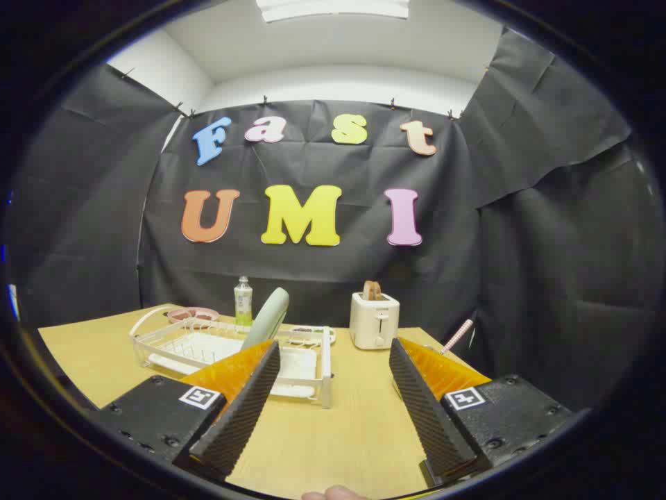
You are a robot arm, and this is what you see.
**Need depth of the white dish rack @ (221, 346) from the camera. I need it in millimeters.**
472 mm

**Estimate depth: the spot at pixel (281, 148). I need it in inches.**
38.5 in

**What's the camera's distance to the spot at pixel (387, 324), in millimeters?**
561 mm

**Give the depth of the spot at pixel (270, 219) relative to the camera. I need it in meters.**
0.939 m

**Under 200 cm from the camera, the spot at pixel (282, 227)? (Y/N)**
Y

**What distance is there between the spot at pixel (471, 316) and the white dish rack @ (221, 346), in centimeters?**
104.4 cm

